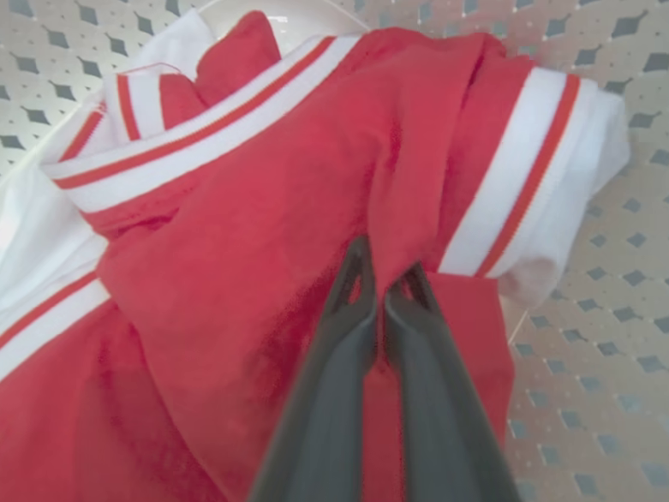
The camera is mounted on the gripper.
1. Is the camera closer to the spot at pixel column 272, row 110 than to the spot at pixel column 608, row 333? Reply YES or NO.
NO.
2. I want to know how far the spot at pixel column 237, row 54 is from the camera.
Relative to the camera, the spot at pixel column 237, row 54 sits at a depth of 14.3 cm.
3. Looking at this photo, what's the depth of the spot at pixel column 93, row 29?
The spot at pixel column 93, row 29 is at a depth of 14.4 cm.
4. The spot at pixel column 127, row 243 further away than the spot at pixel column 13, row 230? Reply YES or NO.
NO.
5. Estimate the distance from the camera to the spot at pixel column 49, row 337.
The distance from the camera to the spot at pixel column 49, row 337 is 15.7 cm.
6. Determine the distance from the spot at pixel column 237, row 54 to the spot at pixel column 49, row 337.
Measured in 3D, the distance from the spot at pixel column 237, row 54 to the spot at pixel column 49, row 337 is 11.6 cm.
